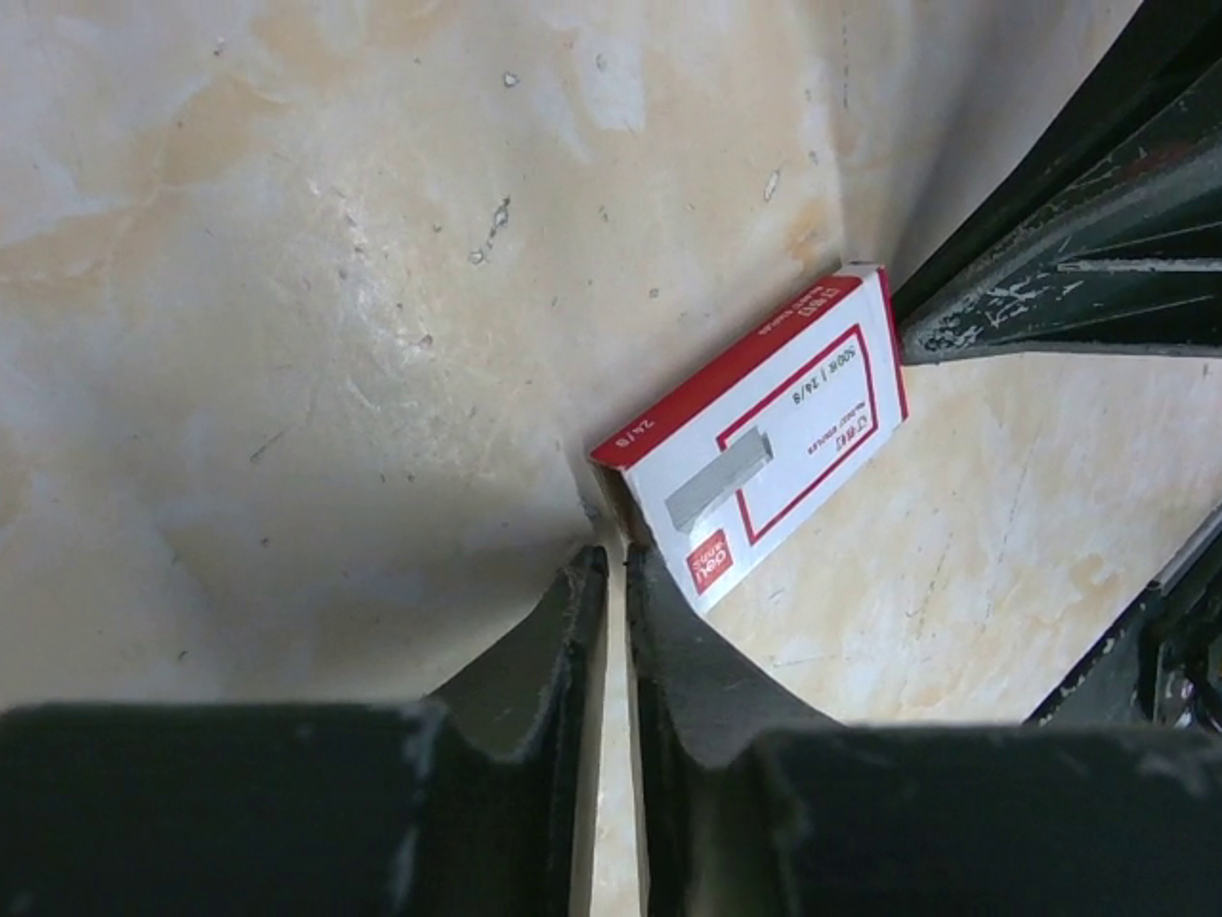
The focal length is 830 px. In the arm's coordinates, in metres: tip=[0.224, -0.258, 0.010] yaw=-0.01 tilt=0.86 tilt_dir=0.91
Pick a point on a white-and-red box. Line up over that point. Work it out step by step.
White-and-red box: pixel (730, 459)
Spot straight below the gripper: (594, 557)
Error right in the picture ≈ 0.023 m
Error up in the picture ≈ 0.017 m
Picture right, in the arm's axes = (cos(yaw), sin(yaw)) = (cos(-0.01), sin(-0.01)) = (1.000, -0.010)
Picture up, in the arm's axes = (-sin(yaw), cos(yaw)) = (0.010, 1.000)
Move = error right × picture right + error up × picture up = 0.023 × (1.000, -0.010) + 0.017 × (0.010, 1.000) = (0.023, 0.017) m
New position = tip + move = (0.224, -0.258) + (0.023, 0.017) = (0.247, -0.241) m
Length of the move = √(0.023² + 0.017²) = 0.029 m
Lined up before the move (within 0.02 m)? 0.029 ≥ 0.02, so no
